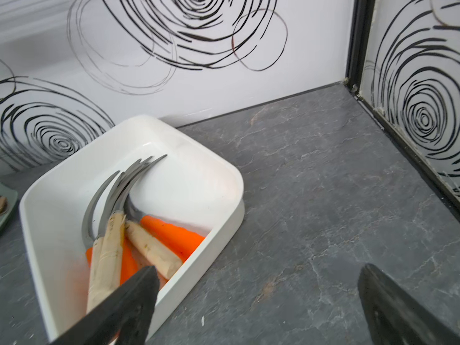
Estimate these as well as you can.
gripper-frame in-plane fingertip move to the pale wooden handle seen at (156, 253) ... 12.7 centimeters to the left / 12.7 centimeters down.
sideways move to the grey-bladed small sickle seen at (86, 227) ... 30.5 centimeters to the left.
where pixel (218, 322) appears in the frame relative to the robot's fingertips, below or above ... Below.
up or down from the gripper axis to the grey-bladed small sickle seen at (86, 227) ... Down.
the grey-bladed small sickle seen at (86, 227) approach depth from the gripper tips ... 21.3 centimeters.
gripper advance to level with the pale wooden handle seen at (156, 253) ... 11.9 centimeters.
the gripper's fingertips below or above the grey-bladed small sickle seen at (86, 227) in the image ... Below.
